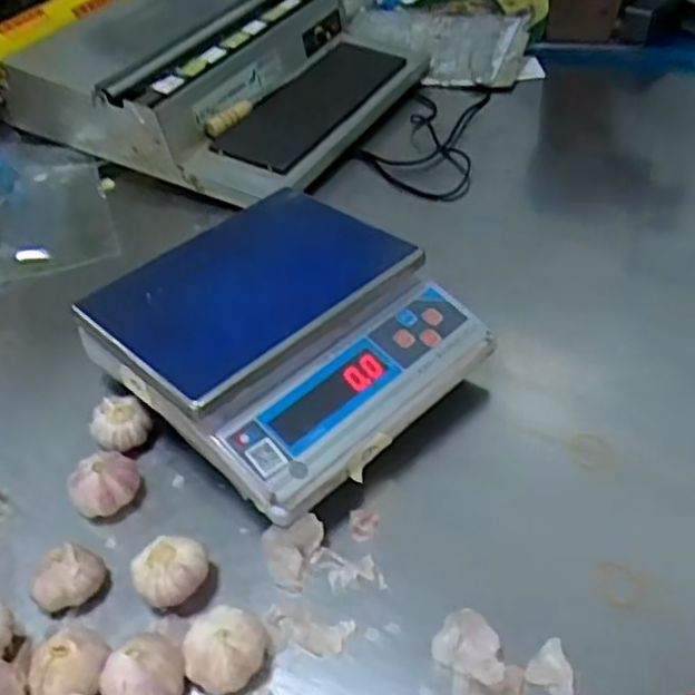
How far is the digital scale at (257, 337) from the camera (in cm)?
71.6
